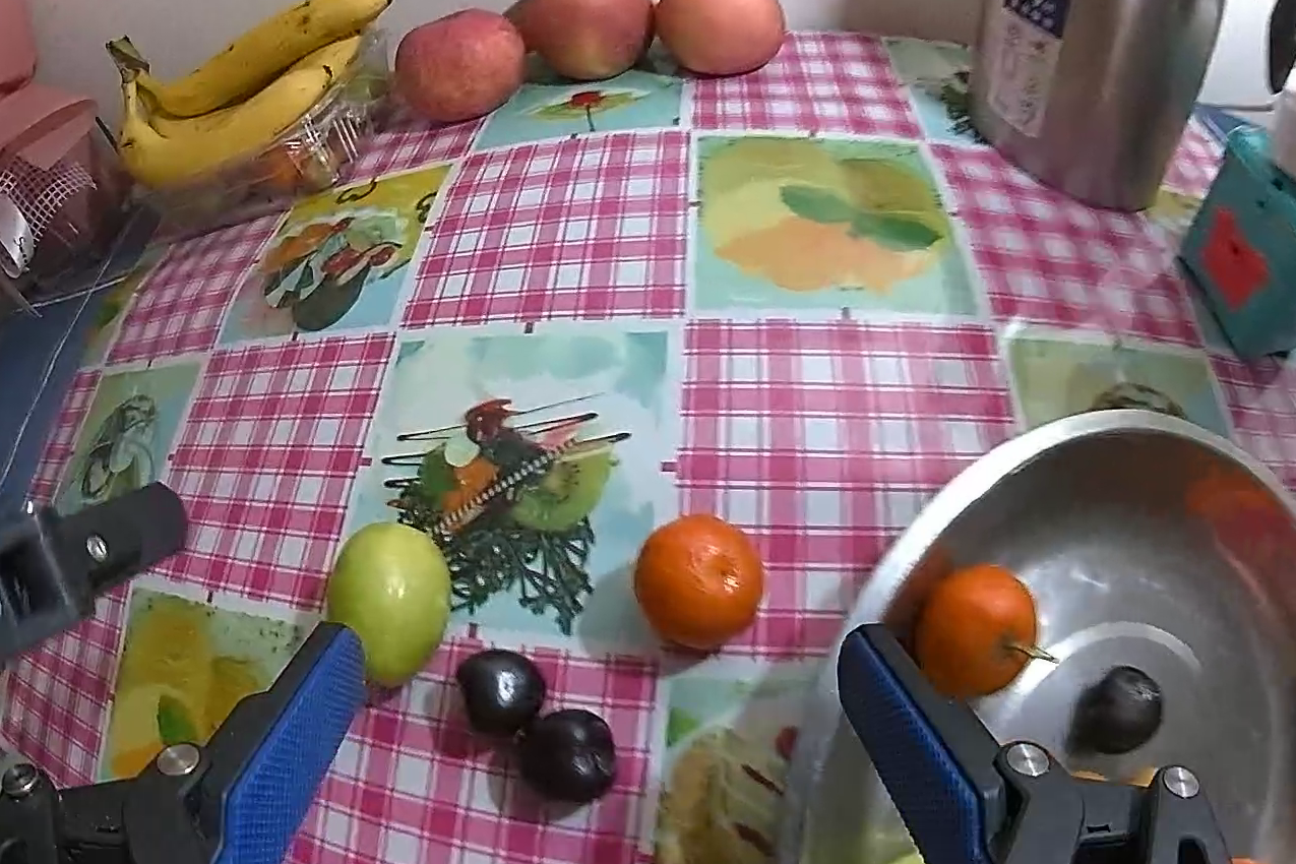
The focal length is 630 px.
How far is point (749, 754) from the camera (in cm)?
16.0
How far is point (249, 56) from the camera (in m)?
0.29
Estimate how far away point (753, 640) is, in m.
0.17
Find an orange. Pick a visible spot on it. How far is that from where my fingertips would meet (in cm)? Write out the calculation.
Where the fingertips would meet: pixel (602, 630), depth ≈ 12.9 cm
Orange: pixel (698, 573), depth ≈ 15.7 cm
Forward = object depth - fingertip depth = 15.7 - 12.9 = 2.8 cm
Right of the fingertips ≈ 2.5 cm
Down from the fingertips ≈ -0.7 cm
Total distance = sqrt(forward^2 + right^2 + down^2) = sqrt(2.8^2 + 2.5^2 + (-0.7)^2) = 3.8 cm
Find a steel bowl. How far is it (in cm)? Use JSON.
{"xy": [1110, 518], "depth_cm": 15.4}
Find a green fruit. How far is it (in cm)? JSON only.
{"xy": [387, 592], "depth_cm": 16.8}
